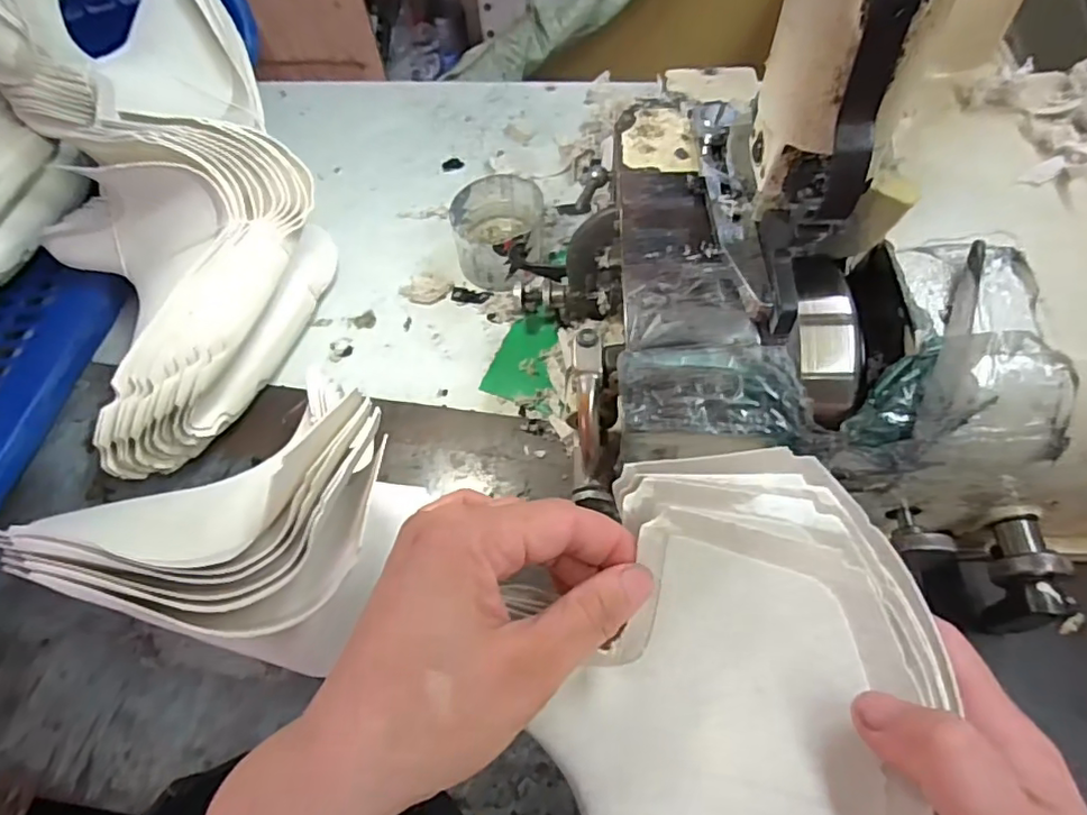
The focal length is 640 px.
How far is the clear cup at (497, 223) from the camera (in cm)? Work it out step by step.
Opposite edges: (497, 174), (497, 291)
True size ≈ 8.9 cm
Size in pixels = 291 - 174 = 117 px
Distance from the camera = focal length · true size / size in pixels = 640 · 8.9 / 117 = 48.7 cm
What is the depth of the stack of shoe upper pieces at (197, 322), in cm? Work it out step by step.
Opposite edges: (133, 114), (133, 480)
True size ≈ 22.3 cm
Size in pixels = 480 - 114 = 366 px
Distance from the camera = focal length · true size / size in pixels = 640 · 22.3 / 366 = 39.0 cm
